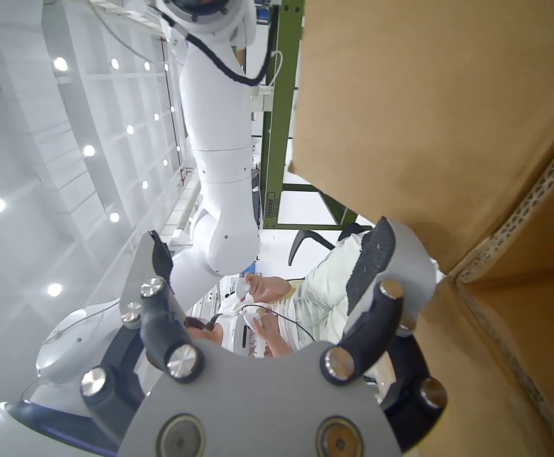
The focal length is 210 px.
viewer distance to point <410, 289> ... 0.075 meters
point <111, 276> distance from viewpoint ... 4.548 meters
distance between point <328, 282> and point <446, 268> ... 0.610 meters
dist point <136, 17> to point <198, 120> ... 7.326 meters
deeper of point <328, 282> and point <446, 268> ... Point <328, 282>
